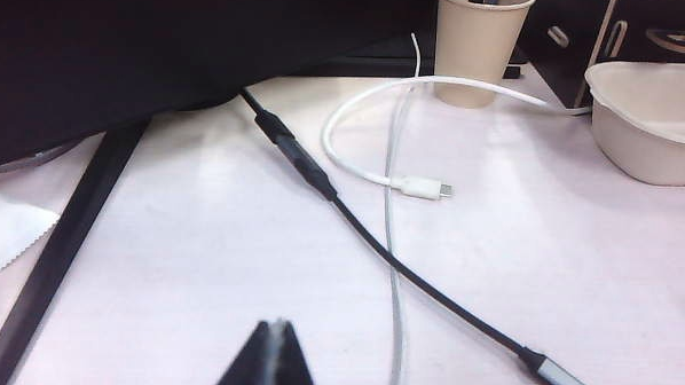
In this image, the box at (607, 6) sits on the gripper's right.
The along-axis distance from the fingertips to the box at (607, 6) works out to 322 millimeters.
